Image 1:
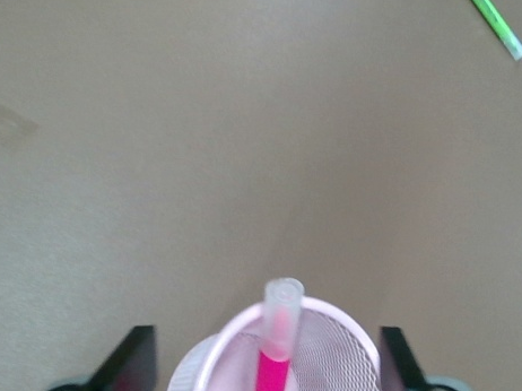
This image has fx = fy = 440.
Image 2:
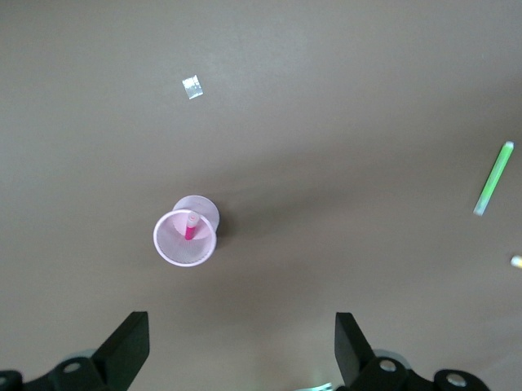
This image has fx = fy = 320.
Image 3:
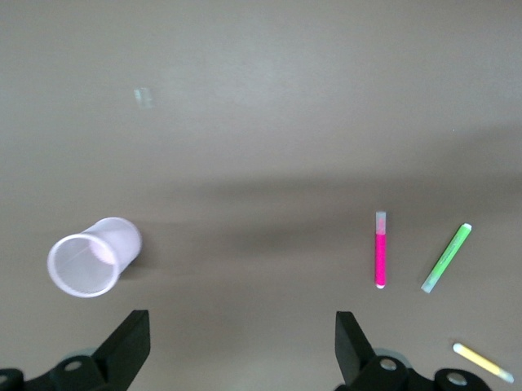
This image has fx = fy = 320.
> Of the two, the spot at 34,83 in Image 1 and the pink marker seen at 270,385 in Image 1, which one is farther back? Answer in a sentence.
Between the spot at 34,83 in Image 1 and the pink marker seen at 270,385 in Image 1, the one lying at greater depth is the spot at 34,83 in Image 1.
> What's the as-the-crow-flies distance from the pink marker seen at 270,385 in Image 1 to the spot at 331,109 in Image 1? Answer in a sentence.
In the real scene, the pink marker seen at 270,385 in Image 1 and the spot at 331,109 in Image 1 are separated by 24.2 centimeters, point to point.
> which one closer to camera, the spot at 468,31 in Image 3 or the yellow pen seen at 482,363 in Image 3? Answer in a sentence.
From the camera's viewpoint, the closer of the spot at 468,31 in Image 3 and the yellow pen seen at 482,363 in Image 3 is the spot at 468,31 in Image 3.
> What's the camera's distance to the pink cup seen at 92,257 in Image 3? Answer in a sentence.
Judging by eye, the pink cup seen at 92,257 in Image 3 is 49.9 centimeters from the camera.
